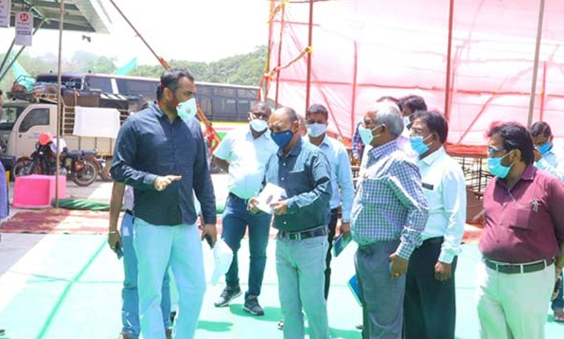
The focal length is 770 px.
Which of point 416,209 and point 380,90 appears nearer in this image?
point 416,209

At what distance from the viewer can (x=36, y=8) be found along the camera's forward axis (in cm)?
2263

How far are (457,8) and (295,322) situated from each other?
10.2 meters

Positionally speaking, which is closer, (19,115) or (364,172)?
(364,172)

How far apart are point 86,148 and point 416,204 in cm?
1572

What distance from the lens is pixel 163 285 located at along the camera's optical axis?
512 cm

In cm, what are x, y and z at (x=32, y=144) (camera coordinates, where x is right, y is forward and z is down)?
(-584, 1791, -59)

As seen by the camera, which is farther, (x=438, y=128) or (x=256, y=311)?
(x=256, y=311)

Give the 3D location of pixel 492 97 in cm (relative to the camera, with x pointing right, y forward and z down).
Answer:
(380, 1386, -131)

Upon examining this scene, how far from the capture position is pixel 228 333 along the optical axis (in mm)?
5857

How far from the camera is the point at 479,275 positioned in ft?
13.0

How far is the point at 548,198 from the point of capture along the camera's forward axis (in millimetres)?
3775

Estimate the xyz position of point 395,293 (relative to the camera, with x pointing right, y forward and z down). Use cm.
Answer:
(61, 410, 66)

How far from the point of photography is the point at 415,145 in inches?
180

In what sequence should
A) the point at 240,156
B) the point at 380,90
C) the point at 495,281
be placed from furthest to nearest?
1. the point at 380,90
2. the point at 240,156
3. the point at 495,281

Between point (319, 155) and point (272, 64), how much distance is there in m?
8.93

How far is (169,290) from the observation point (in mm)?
5368

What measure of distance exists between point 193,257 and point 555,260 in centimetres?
213

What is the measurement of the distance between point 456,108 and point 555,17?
7.92 feet

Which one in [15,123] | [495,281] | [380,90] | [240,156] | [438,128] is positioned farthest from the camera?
[15,123]

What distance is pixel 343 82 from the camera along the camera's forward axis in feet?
44.2

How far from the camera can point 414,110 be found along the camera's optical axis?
5.61 m

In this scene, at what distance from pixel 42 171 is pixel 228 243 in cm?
1121
